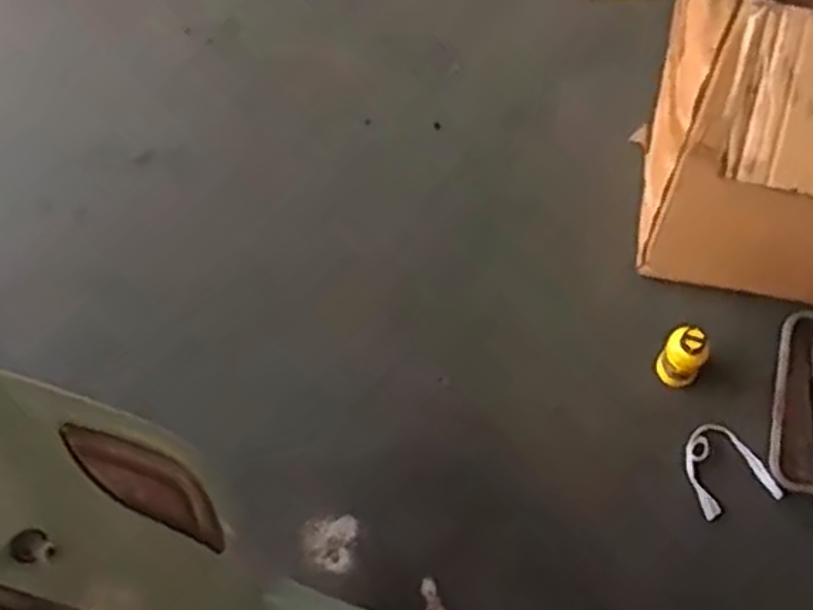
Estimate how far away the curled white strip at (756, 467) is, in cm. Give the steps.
Endpoints: (684, 444), (785, 496)
Real size ≈ 17.3 cm
Apparent size = sqrt((785 - 684)^2 + (496 - 444)^2) = 114 px
Focal length ≈ 930 px
Depth = focal length * real size / apparent size = 930 * 17.3 / 114 = 141.1 cm
